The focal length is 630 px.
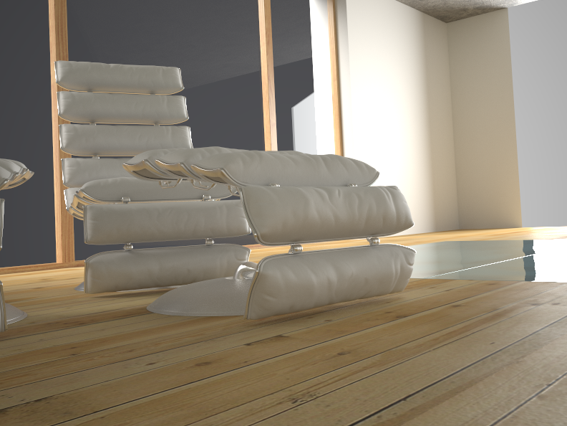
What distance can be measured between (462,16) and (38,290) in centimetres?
623

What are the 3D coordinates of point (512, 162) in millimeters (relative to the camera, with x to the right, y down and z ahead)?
(2538, -560, 7002)

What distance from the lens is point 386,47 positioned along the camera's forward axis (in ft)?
20.9

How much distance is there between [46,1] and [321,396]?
3569 mm

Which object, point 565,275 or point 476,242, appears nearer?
point 565,275

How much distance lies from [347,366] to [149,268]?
1.26 m

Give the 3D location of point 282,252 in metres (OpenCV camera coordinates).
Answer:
(-0.01, 0.26, 4.32)

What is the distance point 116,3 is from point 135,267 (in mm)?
2603

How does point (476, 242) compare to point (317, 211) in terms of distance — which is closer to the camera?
point (317, 211)

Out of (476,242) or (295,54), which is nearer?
(476,242)

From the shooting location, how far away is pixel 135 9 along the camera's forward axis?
4.20 metres

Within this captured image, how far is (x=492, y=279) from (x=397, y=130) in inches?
180

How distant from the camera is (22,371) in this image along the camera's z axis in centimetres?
105

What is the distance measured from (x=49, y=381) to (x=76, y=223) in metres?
2.99

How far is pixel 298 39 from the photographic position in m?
5.53

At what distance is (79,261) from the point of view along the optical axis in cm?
380

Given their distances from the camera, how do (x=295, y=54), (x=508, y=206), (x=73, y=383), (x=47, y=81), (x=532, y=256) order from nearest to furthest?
1. (x=73, y=383)
2. (x=532, y=256)
3. (x=47, y=81)
4. (x=295, y=54)
5. (x=508, y=206)

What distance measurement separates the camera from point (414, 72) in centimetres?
680

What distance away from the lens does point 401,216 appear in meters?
1.65

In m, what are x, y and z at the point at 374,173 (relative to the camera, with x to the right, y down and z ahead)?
(0.26, -0.11, 1.78)

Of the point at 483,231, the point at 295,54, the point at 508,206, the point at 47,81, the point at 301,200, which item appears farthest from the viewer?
the point at 508,206

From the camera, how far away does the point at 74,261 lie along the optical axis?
3.77 meters

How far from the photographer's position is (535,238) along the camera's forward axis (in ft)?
14.7
